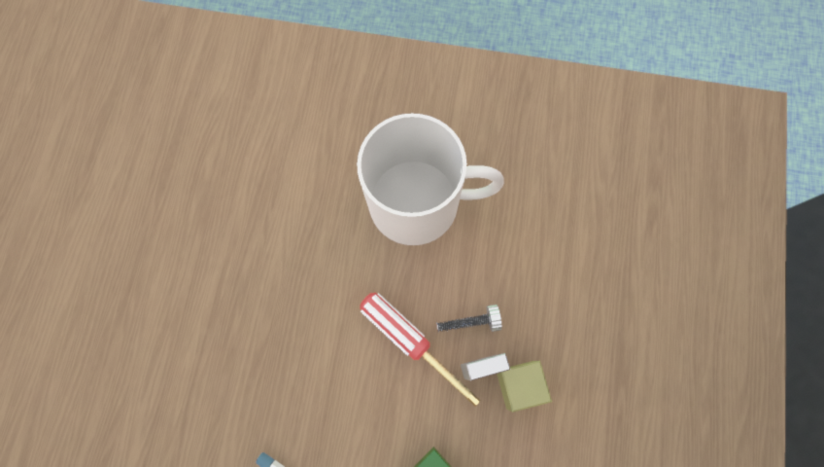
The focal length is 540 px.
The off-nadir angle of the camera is 14 deg.
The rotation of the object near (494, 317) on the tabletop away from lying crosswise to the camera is 9 deg.
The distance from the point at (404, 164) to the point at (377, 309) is 5.9 in.
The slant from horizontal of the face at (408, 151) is 90 deg.
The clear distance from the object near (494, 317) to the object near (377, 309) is 0.4 in.
